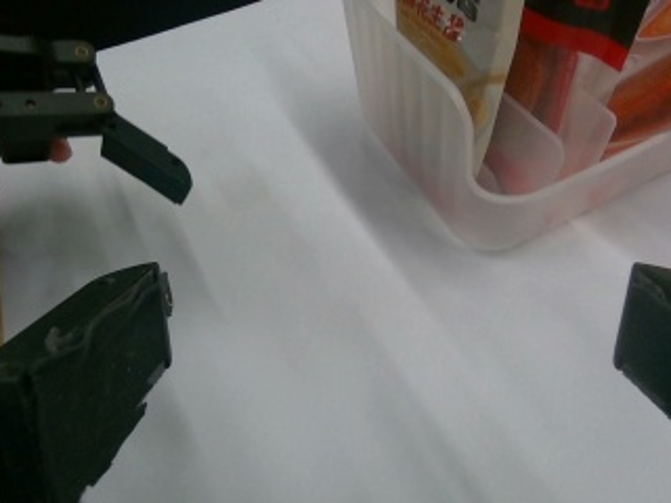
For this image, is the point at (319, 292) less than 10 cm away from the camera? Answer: No
